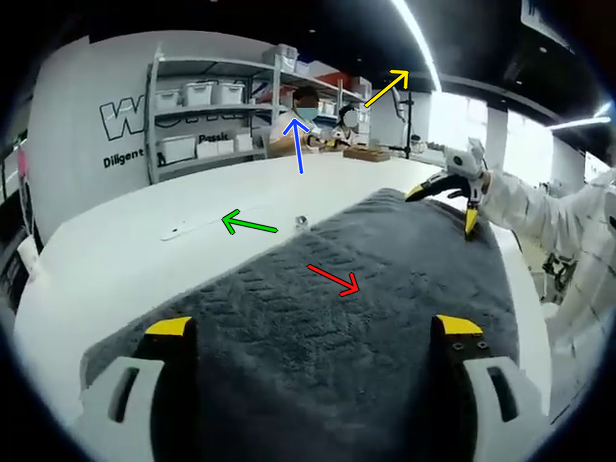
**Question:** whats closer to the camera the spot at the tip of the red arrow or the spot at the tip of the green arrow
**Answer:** The spot at the tip of the red arrow

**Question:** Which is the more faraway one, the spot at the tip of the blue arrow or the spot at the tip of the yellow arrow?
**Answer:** The spot at the tip of the yellow arrow

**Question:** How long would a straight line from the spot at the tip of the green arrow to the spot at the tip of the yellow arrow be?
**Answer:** 542.5 cm

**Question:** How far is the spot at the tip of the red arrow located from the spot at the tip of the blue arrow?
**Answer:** 152.0 cm

